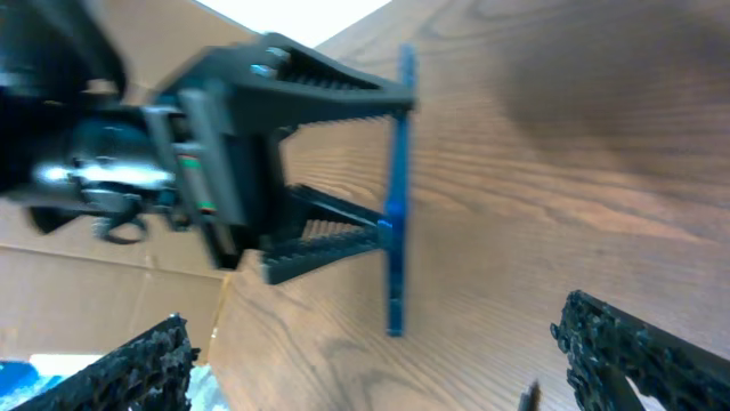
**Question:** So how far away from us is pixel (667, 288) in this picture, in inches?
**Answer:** Around 9 inches.

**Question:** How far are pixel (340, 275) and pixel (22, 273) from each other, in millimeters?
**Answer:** Around 652 millimeters.

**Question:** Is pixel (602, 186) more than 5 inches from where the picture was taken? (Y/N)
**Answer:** Y.

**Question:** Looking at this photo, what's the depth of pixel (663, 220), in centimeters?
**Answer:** Around 24 centimeters.

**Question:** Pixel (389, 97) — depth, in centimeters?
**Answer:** Around 15 centimeters.

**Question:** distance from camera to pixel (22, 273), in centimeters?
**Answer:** Around 71 centimeters.

